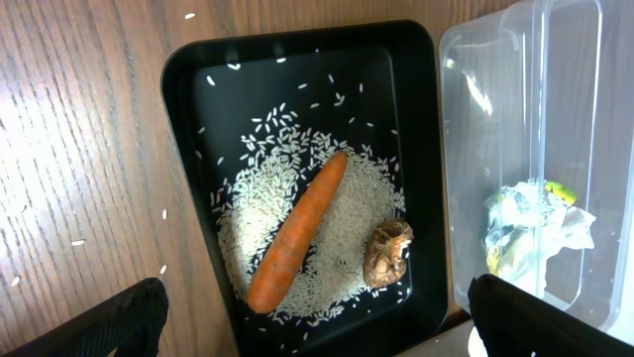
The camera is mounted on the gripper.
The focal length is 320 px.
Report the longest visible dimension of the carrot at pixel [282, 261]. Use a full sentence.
Taking its longest dimension, the carrot at pixel [282, 261] measures about 134 millimeters.
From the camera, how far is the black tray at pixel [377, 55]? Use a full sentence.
The black tray at pixel [377, 55] sits 258 millimeters from the camera.
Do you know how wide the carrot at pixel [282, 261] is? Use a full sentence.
The carrot at pixel [282, 261] measures 25 millimeters across.
